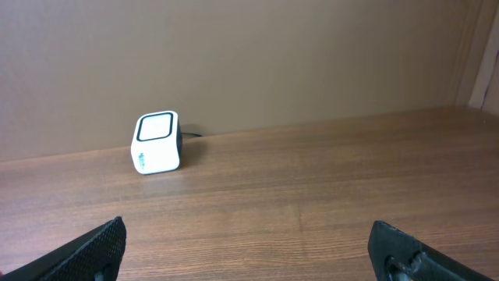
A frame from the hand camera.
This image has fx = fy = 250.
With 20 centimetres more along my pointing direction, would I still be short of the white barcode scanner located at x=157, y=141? yes
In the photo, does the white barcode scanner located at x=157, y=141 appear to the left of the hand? yes
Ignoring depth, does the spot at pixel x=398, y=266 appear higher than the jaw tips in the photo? no
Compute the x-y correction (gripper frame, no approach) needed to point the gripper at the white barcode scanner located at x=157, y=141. left by 17.6 centimetres, down by 13.5 centimetres
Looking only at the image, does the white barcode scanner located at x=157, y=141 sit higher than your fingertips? yes
